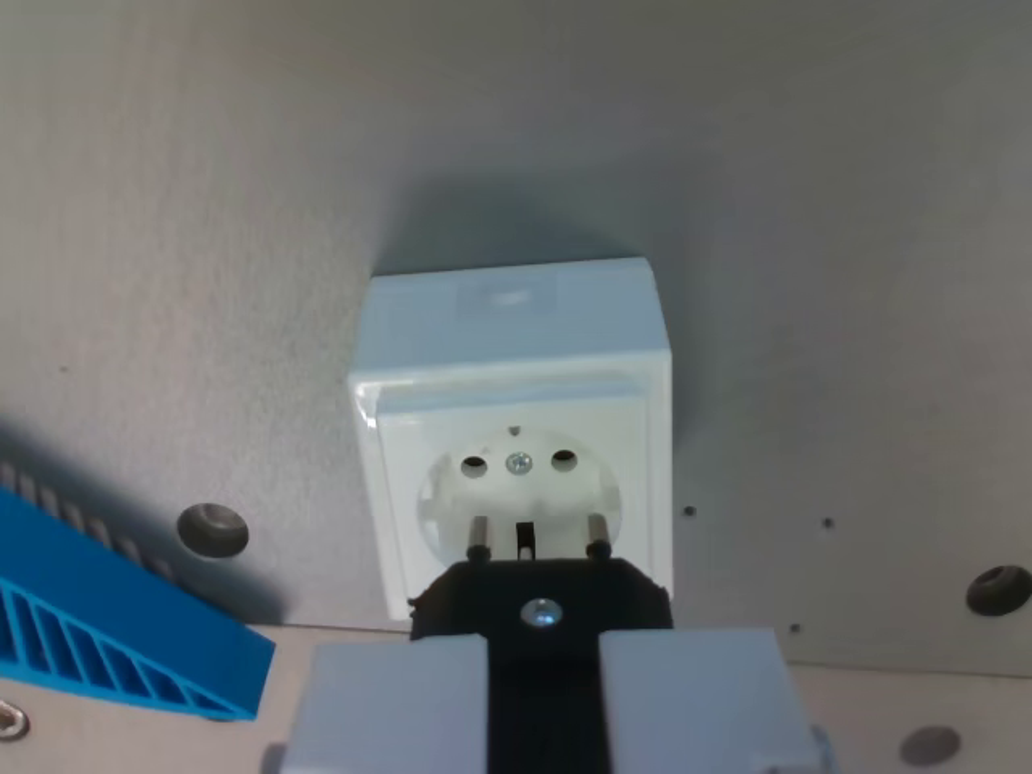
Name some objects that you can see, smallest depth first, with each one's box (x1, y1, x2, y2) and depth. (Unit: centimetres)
- white power socket: [348, 258, 672, 619]; 19.3 cm
- blue plastic part: [0, 489, 274, 719]; 22.2 cm

